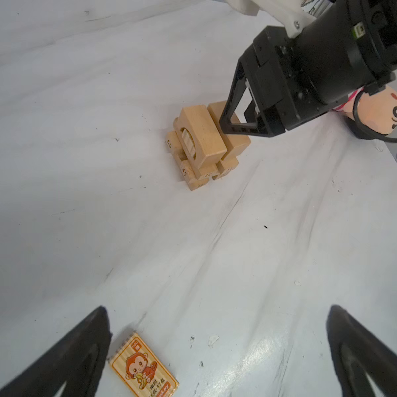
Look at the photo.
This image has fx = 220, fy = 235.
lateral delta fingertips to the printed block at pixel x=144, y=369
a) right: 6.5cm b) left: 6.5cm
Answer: b)
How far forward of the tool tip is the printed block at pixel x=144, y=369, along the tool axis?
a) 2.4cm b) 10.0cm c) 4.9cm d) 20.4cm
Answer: c)
